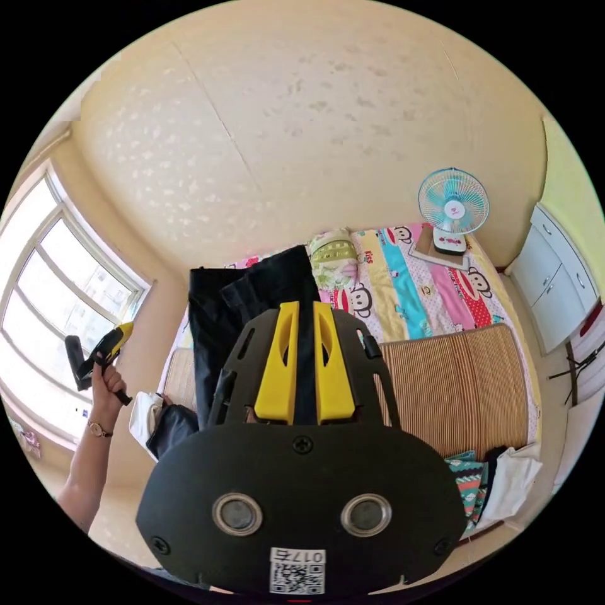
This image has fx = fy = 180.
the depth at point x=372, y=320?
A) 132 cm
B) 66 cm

B

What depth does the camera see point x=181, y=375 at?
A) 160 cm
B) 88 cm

B

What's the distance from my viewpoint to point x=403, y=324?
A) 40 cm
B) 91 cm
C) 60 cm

C

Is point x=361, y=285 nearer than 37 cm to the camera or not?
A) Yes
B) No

B

